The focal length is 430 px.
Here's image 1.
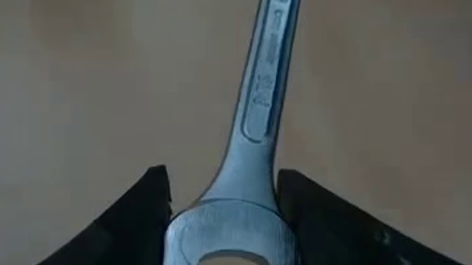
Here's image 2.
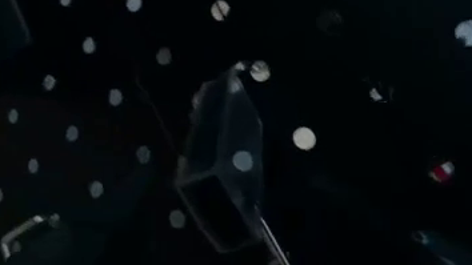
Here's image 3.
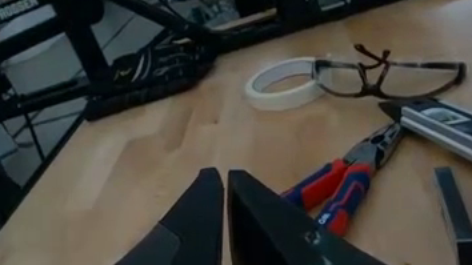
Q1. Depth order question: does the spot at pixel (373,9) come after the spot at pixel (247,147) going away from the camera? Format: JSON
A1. {"estimate": true}

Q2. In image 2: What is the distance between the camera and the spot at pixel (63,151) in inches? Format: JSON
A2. {"estimate_in": 8.4}

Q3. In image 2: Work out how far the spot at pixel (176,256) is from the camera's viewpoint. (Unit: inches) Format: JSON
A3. {"estimate_in": 7.4}

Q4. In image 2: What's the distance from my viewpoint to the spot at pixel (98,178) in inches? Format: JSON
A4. {"estimate_in": 8.0}

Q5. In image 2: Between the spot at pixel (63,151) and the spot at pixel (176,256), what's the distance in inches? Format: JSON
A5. {"estimate_in": 3.1}

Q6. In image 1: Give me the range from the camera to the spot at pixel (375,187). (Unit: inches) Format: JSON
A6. {"estimate_in": 9.0}

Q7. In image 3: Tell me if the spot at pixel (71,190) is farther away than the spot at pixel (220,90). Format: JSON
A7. {"estimate": false}

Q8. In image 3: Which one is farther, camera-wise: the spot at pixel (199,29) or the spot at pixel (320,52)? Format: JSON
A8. {"estimate": "spot at pixel (199,29)"}

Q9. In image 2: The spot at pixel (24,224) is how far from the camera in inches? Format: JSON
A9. {"estimate_in": 8.2}

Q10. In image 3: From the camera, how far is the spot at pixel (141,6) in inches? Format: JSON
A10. {"estimate_in": 27.3}

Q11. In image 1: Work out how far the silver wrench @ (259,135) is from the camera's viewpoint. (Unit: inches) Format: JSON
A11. {"estimate_in": 4.1}

